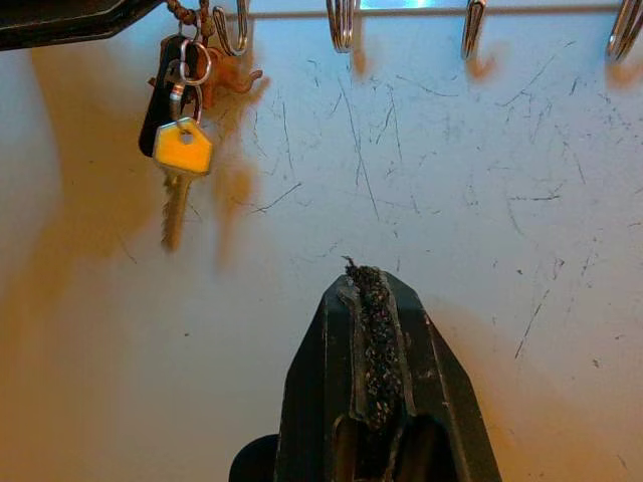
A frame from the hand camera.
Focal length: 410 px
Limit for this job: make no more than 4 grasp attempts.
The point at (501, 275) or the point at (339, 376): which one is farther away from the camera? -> The point at (501, 275) is farther.
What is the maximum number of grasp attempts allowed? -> 4 attempts
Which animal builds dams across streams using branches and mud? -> The beaver
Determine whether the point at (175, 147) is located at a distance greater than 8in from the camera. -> no
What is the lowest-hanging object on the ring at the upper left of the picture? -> Key
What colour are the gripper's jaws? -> Black
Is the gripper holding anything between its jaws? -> No, nothing
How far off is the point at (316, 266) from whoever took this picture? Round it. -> Maybe 6in.
